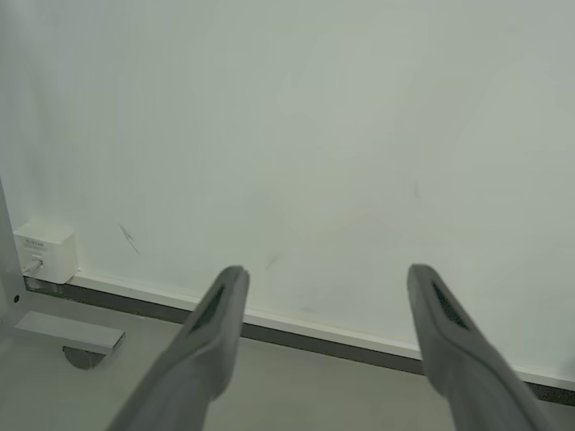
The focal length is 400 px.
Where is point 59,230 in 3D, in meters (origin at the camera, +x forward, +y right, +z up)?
(0.740, -0.414, -0.029)

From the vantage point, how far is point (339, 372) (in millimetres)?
753

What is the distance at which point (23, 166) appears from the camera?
71.1 cm

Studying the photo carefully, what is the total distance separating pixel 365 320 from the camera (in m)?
0.741

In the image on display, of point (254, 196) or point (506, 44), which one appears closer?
point (506, 44)

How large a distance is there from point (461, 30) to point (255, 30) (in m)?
0.274

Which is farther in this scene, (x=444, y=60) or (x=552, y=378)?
(x=552, y=378)

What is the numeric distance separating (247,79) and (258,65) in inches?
1.00

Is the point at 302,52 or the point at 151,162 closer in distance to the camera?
the point at 302,52

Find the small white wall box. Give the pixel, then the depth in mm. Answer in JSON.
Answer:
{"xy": [46, 250], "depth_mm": 722}

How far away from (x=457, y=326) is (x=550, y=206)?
24.91 inches

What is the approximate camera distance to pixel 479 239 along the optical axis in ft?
2.077

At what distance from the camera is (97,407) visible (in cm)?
62.1

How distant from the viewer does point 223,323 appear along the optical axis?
8.8 centimetres

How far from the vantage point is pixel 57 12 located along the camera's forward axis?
59.3 centimetres

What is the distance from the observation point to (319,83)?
0.574 metres

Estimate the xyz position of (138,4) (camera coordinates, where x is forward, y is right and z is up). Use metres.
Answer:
(0.570, -0.203, 0.289)

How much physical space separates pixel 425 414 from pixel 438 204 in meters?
0.394
